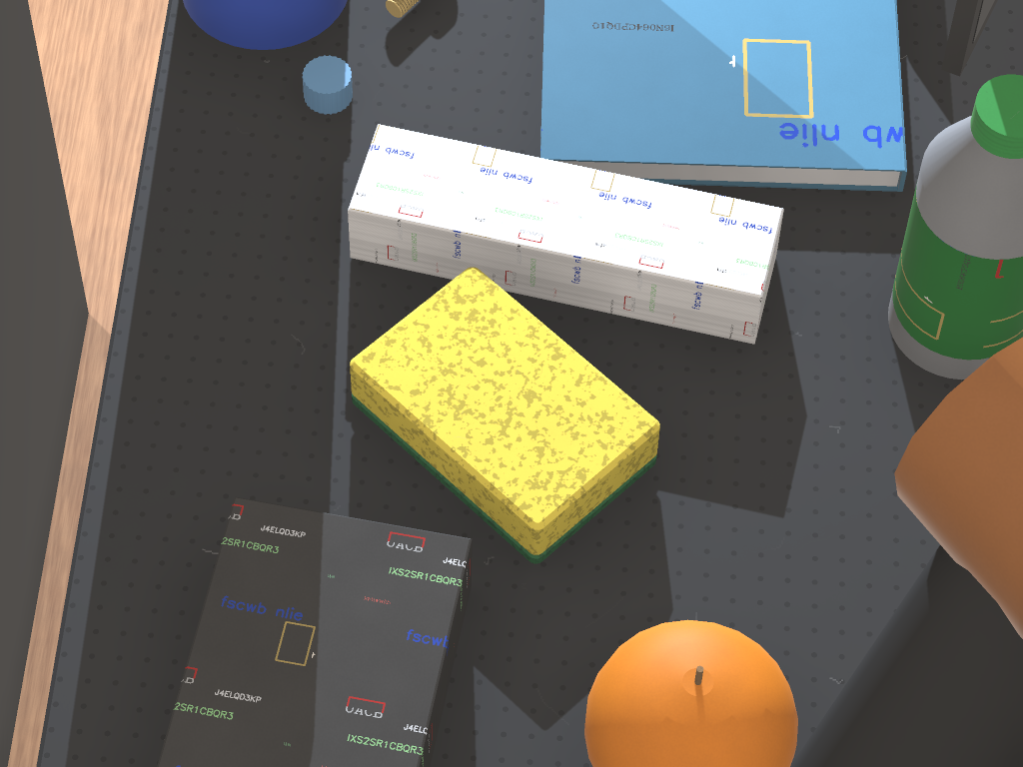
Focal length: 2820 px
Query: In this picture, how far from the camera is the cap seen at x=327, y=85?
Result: 121.7 cm
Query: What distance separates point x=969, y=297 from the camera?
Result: 110.8 cm
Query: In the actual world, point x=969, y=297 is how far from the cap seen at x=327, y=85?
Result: 29.7 cm
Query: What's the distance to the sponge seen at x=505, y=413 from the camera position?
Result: 110.9 cm
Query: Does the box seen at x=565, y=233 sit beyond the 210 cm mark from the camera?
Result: no
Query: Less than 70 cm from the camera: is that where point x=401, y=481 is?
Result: no
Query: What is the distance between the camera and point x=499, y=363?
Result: 112.2 cm
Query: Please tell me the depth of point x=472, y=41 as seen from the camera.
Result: 125.0 cm
